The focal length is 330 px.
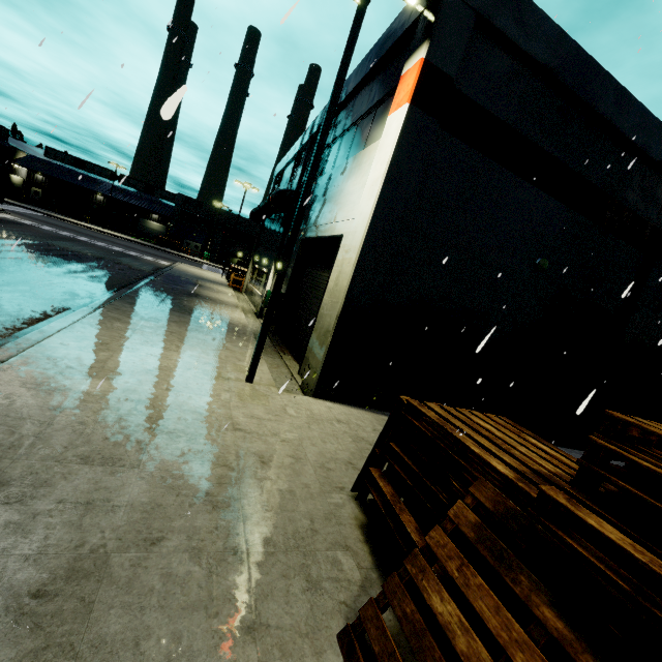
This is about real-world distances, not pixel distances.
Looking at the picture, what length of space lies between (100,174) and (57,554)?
266 feet

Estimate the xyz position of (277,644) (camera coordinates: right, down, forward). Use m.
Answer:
(-0.44, 2.60, 2.74)

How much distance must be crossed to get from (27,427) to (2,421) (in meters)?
0.30

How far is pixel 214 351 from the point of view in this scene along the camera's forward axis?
984cm

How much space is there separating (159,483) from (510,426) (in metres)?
4.71

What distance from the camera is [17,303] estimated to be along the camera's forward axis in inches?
361

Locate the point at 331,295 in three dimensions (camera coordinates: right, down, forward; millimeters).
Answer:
(14, -975, 9047)

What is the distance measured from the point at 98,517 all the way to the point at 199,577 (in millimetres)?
1218

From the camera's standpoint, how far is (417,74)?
7.61m

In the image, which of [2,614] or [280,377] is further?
[280,377]

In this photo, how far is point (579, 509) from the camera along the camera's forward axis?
2.19 m

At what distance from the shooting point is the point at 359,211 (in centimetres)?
870

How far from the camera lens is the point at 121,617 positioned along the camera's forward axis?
8.45ft

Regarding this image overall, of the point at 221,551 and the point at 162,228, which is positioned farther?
the point at 162,228

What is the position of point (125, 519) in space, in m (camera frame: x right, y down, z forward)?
(-2.12, 1.95, 3.41)

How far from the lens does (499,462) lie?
10.4 ft

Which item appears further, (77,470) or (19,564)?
(77,470)

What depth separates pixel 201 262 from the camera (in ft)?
172

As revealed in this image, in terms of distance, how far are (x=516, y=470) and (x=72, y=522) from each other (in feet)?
14.1

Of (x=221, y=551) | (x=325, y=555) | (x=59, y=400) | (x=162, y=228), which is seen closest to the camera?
(x=221, y=551)

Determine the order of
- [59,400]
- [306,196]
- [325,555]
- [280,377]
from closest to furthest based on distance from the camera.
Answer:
[325,555], [59,400], [306,196], [280,377]

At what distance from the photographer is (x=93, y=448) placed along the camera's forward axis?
4.27 m

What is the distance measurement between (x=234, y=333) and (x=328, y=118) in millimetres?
8116
